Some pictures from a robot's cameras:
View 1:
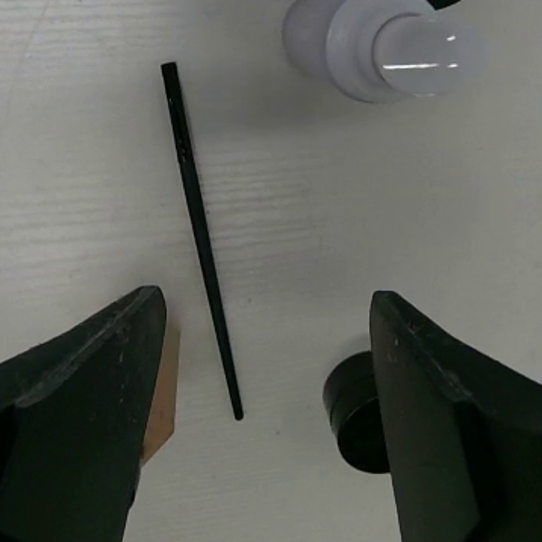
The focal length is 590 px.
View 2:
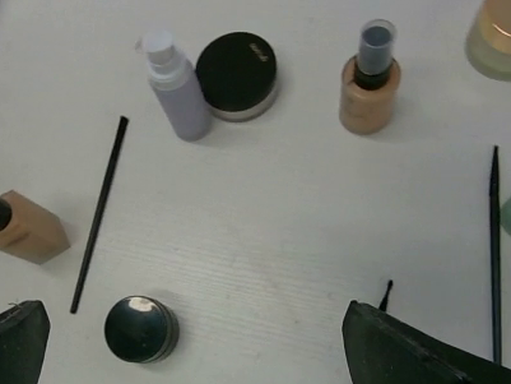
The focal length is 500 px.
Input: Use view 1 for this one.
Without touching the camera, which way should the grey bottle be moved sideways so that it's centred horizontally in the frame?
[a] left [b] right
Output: [a]
